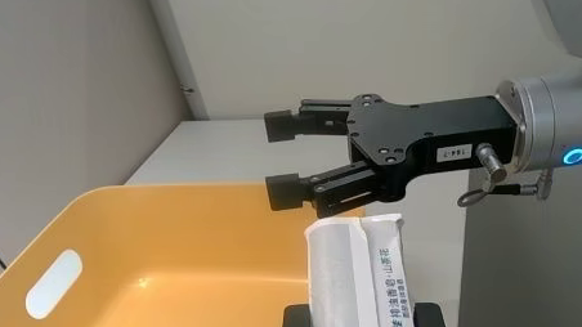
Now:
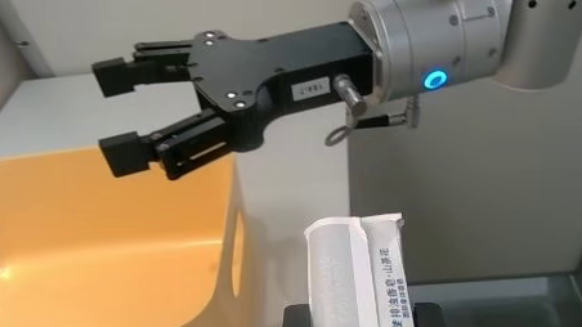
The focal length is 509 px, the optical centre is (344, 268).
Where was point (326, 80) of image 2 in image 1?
[469, 147]
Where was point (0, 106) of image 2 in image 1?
[161, 140]
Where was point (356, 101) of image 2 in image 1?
[496, 167]
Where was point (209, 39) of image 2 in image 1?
[366, 101]
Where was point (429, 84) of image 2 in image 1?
[567, 160]
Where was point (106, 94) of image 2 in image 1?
[270, 139]
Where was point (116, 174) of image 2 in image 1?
[273, 208]
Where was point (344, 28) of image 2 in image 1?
[490, 102]
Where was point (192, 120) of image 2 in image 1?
[346, 169]
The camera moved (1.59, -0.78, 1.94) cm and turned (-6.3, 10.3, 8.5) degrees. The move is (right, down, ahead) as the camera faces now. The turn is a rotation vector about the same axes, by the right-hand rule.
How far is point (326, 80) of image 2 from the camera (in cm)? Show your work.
Match in image 1: (469, 147)
Lens distortion: small
With the camera's turn undone = (469, 147) rotated by (6.3, -10.3, -8.5) degrees = (355, 79)
Parallax in x = 355 - 326 = 29 px
Pixels from centre = 355 - 344 = 11 px
Depth = (focal length × move right - pixels from centre × move ahead) / parallax = (509 × 1.59 - 11 × 1.94) / 29 = (809.31 - 21.34) / 29 = 787.97 / 29 = 27.2 cm
